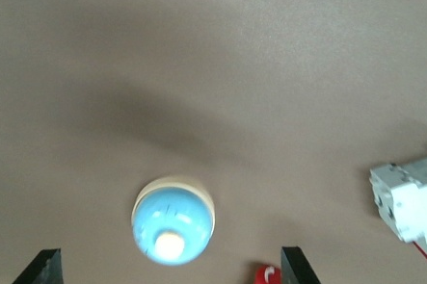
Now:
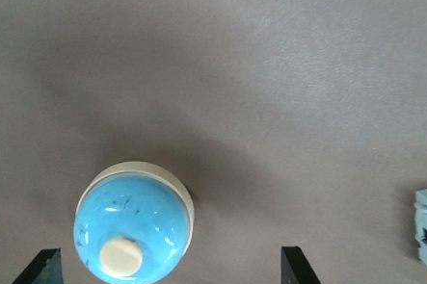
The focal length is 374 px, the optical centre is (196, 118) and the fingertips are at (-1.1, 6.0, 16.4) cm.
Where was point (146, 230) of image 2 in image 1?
[183, 225]
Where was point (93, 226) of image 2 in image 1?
[147, 227]
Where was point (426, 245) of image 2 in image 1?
[381, 207]
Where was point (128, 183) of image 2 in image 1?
[166, 195]
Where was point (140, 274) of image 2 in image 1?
[183, 256]
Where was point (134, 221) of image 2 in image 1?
[174, 220]
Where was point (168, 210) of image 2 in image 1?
[196, 209]
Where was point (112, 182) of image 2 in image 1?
[155, 195]
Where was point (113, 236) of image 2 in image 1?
[161, 232]
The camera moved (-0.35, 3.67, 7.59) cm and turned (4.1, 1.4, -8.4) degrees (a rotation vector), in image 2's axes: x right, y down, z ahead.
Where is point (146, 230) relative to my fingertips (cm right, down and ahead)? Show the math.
Same point in image 1: (183, 225)
Lens distortion: small
With the camera's turn undone = (183, 225) rotated by (-4.1, -1.4, 8.4) degrees = (156, 251)
Shift in y = 251 - 230 = 21 px
Pixels from centre = 251 - 118 = 133 px
Depth = (focal length * move down - pixels from centre * move ahead) / shift = (374 * 3.67 - 133 * 7.59) / 21 = (1372.58 - 1009.47) / 21 = 363.11 / 21 = 17.3 cm
Right of the camera = (x - centre x) * depth / focal length = (146 - 196) * 17.3 / 374 = -2.3 cm
Down from the camera = (y - centre y) * depth / focal length = (230 - 118) * 17.3 / 374 = 5.2 cm
From the fingertips = (right, down, depth) - fingertips = (-2.3, 5.2, 17.3) - (-1.1, 6.0, 16.4) = (-1.2, -0.8, 0.9) cm
Would the fingertips close on that exact spot? maybe
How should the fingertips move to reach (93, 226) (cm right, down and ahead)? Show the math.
Same point in image 1: (147, 227)
Lens distortion: small
With the camera's turn undone = (147, 227) rotated by (-4.1, -1.4, 8.4) degrees = (119, 248)
Shift in x = 119 - 93 = 26 px
Pixels from centre = 119 - 196 = -77 px
Depth = (focal length * move right - pixels from centre * move ahead) / shift = (374 * (-0.35) - (-77) * 7.59) / 26 = (-130.9 - (-584.43)) / 26 = 453.53 / 26 = 17.4 cm
Right of the camera = (x - centre x) * depth / focal length = (93 - 196) * 17.4 / 374 = -4.8 cm
Down from the camera = (y - centre y) * depth / focal length = (226 - 118) * 17.4 / 374 = 5.0 cm
From the fingertips = (right, down, depth) - fingertips = (-4.8, 5.0, 17.4) - (-1.1, 6.0, 16.4) = (-3.7, -1.0, 1.0) cm
Would the fingertips close on that exact spot? maybe
